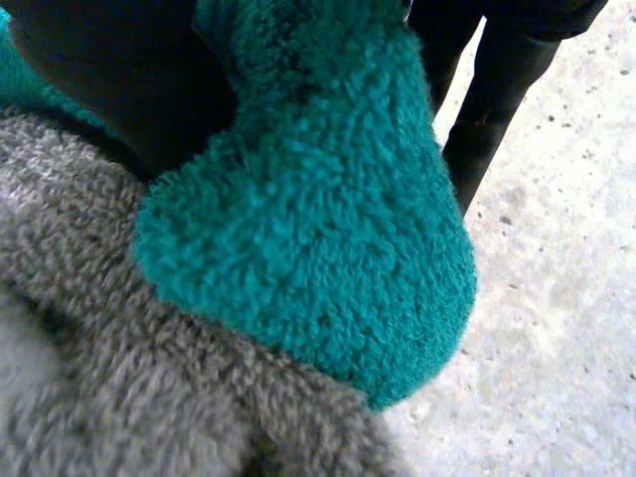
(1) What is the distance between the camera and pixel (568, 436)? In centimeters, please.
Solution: 44.7 centimeters
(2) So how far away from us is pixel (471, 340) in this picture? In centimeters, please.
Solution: 46.8 centimeters
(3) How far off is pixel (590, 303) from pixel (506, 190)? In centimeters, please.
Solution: 16.6 centimeters
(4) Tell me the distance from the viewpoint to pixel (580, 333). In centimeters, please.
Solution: 45.8 centimeters
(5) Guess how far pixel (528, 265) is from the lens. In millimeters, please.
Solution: 473 millimeters
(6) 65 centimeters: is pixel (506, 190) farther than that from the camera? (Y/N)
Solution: N
